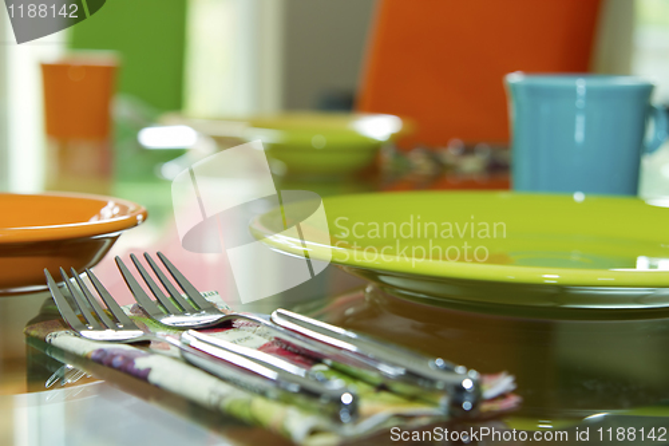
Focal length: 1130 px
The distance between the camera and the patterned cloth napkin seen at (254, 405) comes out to 398mm.
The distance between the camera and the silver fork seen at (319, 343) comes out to 443mm.
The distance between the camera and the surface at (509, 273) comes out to 486mm.
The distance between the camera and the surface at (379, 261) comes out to 514mm.
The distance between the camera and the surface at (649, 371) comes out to 495mm.
